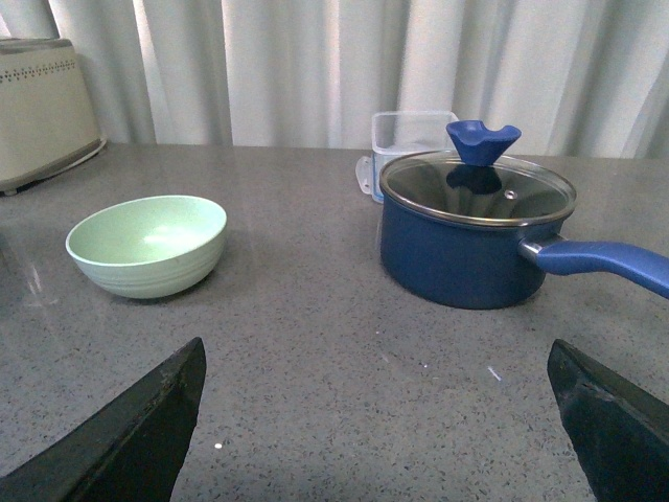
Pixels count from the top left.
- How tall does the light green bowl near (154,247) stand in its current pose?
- about 0.058 m
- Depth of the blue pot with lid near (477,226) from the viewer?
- about 0.314 m
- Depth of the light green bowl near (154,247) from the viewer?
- about 0.433 m
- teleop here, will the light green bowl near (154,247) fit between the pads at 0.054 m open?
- no
